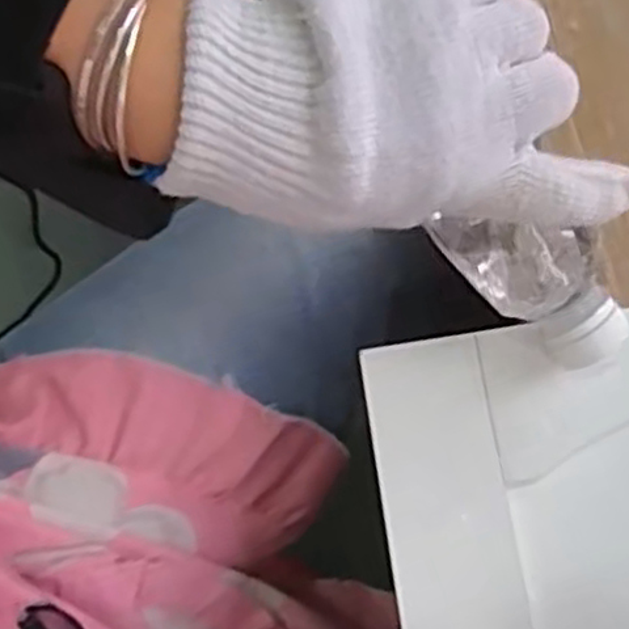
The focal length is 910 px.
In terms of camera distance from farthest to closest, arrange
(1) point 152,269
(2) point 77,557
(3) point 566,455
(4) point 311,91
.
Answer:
(1) point 152,269 > (2) point 77,557 > (3) point 566,455 > (4) point 311,91

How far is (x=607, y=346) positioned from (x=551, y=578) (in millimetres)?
95

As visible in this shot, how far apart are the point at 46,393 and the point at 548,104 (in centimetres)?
27.8

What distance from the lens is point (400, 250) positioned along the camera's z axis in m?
0.486

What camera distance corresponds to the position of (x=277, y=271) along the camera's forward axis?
0.480 meters

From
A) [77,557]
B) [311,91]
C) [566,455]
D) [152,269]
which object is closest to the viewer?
[311,91]

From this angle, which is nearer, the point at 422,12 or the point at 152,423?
the point at 422,12

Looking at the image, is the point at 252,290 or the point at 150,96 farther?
the point at 252,290

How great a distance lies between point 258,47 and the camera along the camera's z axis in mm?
277

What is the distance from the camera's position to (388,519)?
364 mm

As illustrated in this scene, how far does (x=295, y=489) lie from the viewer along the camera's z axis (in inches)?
19.56

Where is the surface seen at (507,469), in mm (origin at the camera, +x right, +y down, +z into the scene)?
(79, 63, 361)

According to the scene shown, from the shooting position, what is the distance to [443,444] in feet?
1.206

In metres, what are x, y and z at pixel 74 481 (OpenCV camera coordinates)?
(-0.112, 0.080, 0.446)

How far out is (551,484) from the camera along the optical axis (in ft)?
1.176

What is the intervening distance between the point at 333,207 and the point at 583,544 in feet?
0.567

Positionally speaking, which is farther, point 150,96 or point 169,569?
point 169,569

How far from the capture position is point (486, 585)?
1.145ft

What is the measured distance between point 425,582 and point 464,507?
0.109 feet

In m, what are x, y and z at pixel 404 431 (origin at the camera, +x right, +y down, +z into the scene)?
(0.037, 0.049, 0.371)

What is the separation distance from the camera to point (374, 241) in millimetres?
484

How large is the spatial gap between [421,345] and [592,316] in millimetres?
75

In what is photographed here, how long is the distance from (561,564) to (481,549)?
0.107 ft
